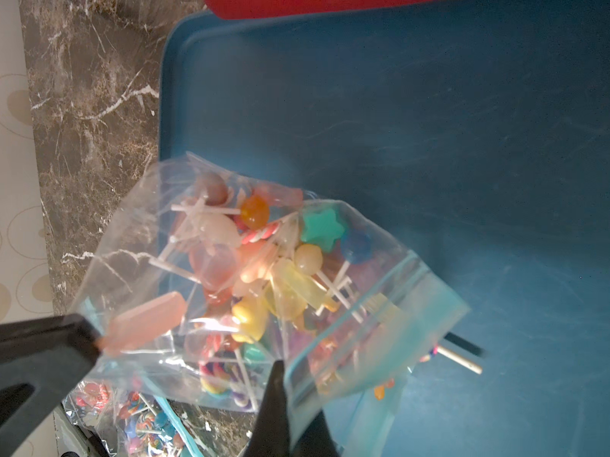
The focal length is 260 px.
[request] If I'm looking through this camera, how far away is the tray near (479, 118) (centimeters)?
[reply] 11.9
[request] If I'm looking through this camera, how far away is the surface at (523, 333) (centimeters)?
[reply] 12.1
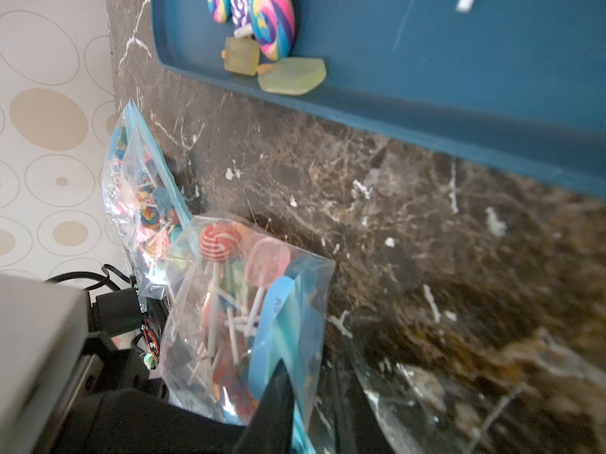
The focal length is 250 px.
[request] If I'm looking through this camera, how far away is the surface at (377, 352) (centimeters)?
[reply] 9.2
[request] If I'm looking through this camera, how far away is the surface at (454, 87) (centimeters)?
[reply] 5.9
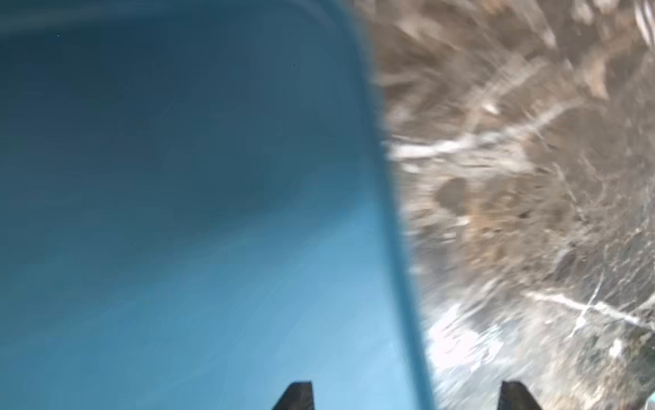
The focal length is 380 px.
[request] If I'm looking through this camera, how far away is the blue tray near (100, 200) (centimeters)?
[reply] 15.8
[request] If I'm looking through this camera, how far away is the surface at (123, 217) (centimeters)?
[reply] 15.9
